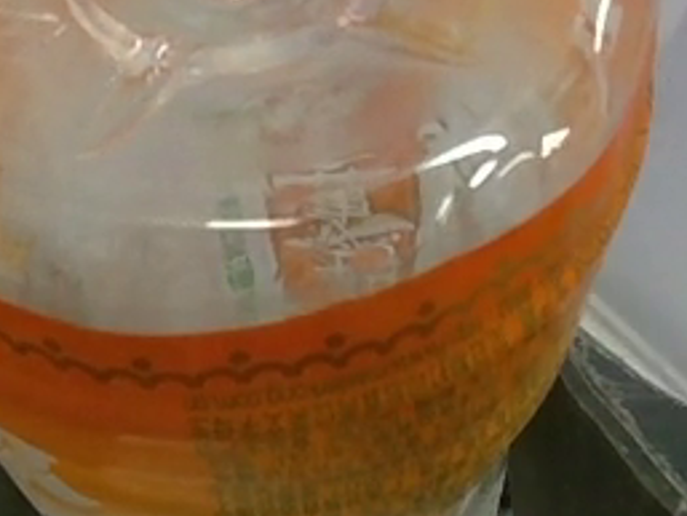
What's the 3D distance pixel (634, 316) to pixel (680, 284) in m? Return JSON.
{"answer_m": 0.051}
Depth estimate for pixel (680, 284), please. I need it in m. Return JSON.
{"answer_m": 0.781}
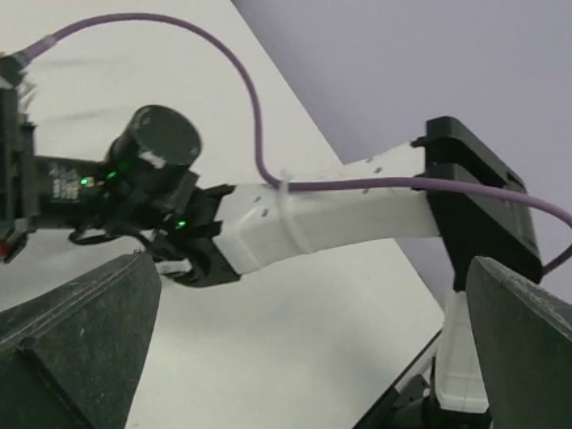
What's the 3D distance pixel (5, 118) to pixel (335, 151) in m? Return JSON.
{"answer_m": 0.680}
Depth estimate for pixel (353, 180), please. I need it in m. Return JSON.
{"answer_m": 0.423}
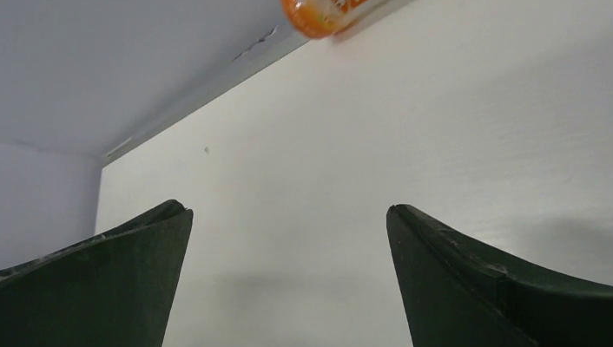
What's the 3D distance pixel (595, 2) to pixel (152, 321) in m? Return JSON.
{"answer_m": 0.264}
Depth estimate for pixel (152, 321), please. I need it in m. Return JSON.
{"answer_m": 0.113}
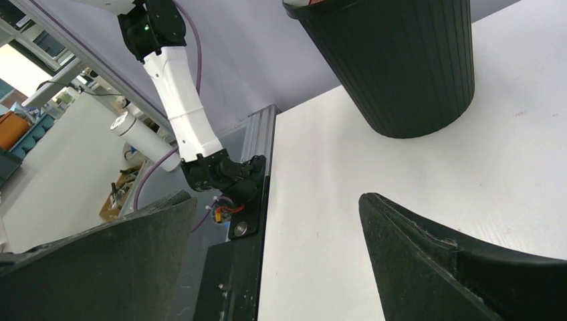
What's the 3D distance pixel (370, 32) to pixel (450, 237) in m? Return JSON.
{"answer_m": 0.319}
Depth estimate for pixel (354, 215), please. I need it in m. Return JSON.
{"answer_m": 0.452}
